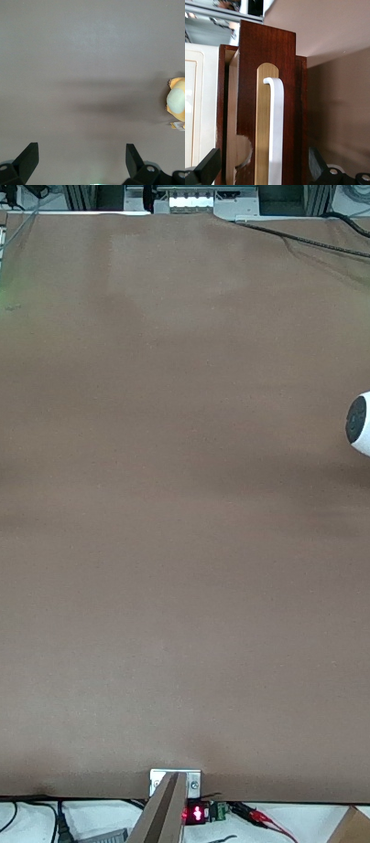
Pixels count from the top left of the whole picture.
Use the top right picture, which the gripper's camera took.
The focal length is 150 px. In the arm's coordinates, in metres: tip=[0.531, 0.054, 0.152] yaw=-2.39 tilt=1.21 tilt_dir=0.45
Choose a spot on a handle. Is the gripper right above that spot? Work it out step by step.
Handle: at (276, 126)
Spot straight below the gripper: (364, 133)
Error right in the picture ≈ 0.012 m (measured parallel to the ground, though from here the point appears left of the landing spot)
Error up in the picture ≈ 0.017 m
Picture right, in the arm's axes = (cos(yaw), sin(yaw)) = (cos(-2.39), sin(-2.39)) = (-0.731, -0.683)
Picture up, in the arm's axes = (-sin(yaw), cos(yaw)) = (0.683, -0.731)
Move = error right · picture right + error up · picture up = 0.012 · (-0.731, -0.683) + 0.017 · (0.683, -0.731) = (0.003, -0.021) m
New position = tip + move = (0.531, 0.054) + (0.003, -0.021) = (0.534, 0.033) m
Length of the move = √(0.003² + (-0.021)²) = 0.021 m
Lined up (within 0.02 m)? 0.021 ≥ 0.02, so no
